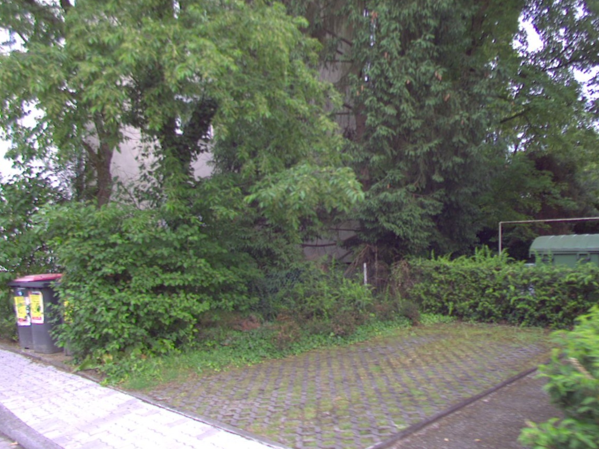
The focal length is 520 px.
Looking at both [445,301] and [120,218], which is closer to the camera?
[120,218]

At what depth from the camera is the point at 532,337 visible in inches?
283

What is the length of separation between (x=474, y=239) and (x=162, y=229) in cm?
776

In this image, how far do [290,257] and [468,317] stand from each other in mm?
3537

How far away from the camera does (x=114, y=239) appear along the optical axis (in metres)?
6.25

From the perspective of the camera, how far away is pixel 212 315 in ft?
23.6

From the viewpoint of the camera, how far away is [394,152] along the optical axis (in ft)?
32.6

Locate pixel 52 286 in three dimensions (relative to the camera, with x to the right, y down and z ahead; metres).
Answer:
(-3.26, 0.81, 7.24)

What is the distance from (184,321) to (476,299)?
4981 mm

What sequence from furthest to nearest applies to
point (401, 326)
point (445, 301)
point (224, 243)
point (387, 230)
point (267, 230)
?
1. point (267, 230)
2. point (387, 230)
3. point (445, 301)
4. point (401, 326)
5. point (224, 243)

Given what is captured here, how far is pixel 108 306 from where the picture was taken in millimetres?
6171

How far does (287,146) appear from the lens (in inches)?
331

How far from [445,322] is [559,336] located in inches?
86.6

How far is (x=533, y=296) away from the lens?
938 cm

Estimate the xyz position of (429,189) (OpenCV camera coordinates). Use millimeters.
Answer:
(2851, -751, 11222)

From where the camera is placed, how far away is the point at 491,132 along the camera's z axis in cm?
1043

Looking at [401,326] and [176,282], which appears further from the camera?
[401,326]

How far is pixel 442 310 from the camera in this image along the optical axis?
375 inches

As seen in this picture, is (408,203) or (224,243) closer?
(224,243)

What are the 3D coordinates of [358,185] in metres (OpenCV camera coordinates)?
(0.62, -0.39, 5.38)

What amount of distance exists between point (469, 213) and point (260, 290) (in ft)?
19.0

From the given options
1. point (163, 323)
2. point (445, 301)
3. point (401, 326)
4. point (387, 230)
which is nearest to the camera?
point (163, 323)

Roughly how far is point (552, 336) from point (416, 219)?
3.69 meters
